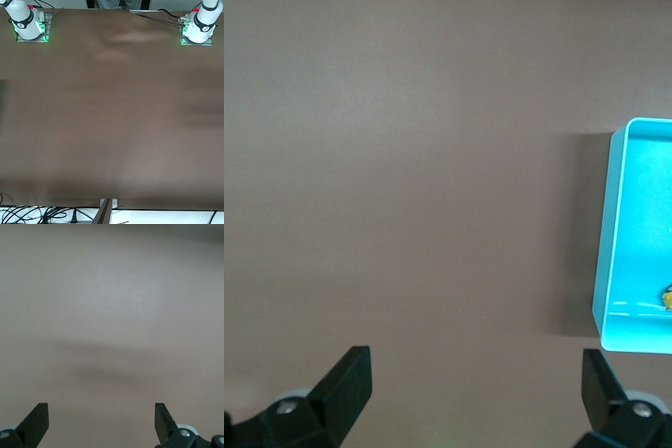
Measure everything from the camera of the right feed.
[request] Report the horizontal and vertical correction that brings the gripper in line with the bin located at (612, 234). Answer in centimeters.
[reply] right 16, up 1
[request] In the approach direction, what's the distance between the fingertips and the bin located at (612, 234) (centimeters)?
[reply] 33
